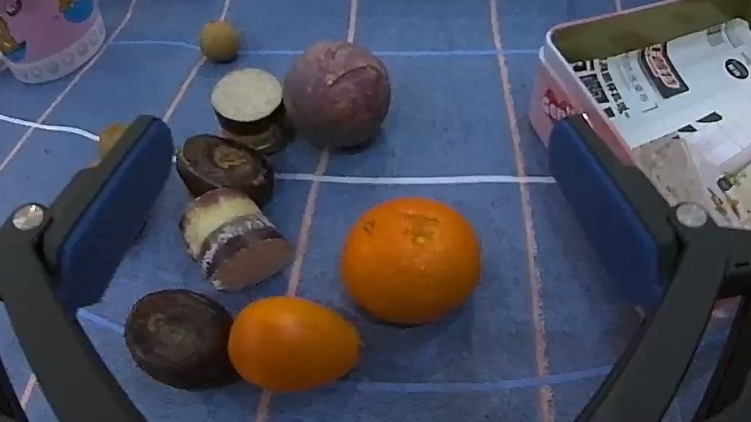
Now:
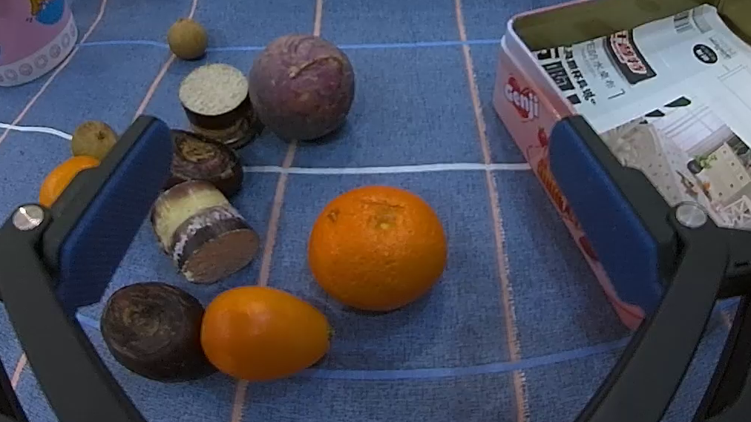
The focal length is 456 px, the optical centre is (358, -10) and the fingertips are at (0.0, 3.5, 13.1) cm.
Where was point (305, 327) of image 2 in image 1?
[334, 338]
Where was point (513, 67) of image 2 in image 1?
[550, 79]
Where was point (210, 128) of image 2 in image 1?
[242, 134]
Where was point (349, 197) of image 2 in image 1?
[385, 209]
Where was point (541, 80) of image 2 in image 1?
[578, 93]
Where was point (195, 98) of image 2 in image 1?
[228, 103]
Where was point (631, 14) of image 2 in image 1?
[665, 27]
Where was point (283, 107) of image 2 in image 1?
[318, 115]
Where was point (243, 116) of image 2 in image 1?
[276, 122]
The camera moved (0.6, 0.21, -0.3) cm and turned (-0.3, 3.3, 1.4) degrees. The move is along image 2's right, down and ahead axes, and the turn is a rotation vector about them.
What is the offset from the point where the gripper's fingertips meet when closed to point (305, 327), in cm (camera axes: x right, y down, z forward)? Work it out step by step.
Match in image 1: (334, 338)
Lens distortion: too large to triangulate
Depth by eye ≈ 10.9 cm
Right of the camera ≈ -1.6 cm
Down from the camera ≈ 10.1 cm
Offset = (right, down, depth) − fingertips = (-1.6, 10.1, 10.9) − (0.0, 3.5, 13.1) = (-1.6, 6.6, -2.2) cm
Would the fingertips close on that exact spot? no
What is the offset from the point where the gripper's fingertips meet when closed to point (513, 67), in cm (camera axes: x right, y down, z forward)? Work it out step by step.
Match in image 1: (550, 79)
Lens distortion: too large to triangulate
Depth by eye ≈ 19.1 cm
Right of the camera ≈ 6.8 cm
Down from the camera ≈ 3.4 cm
Offset = (right, down, depth) − fingertips = (6.8, 3.4, 19.1) − (0.0, 3.5, 13.1) = (6.8, -0.1, 6.0) cm
Would the fingertips close on that exact spot? no
